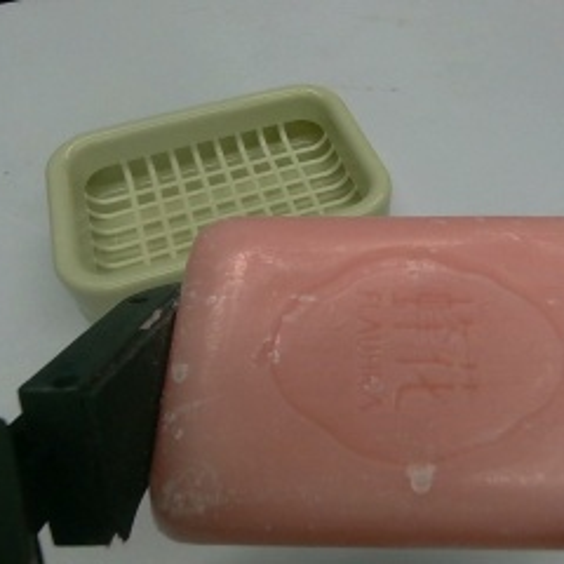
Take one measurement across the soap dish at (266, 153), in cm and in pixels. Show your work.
Physical size: about 12.1 cm
Edge pixels: (52, 239), (357, 128)
Apparent size = sqrt((357 - 52)^2 + (239 - 128)^2) = 325 px
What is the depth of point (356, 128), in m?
0.21
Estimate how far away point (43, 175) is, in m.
0.24
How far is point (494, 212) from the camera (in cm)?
22.6
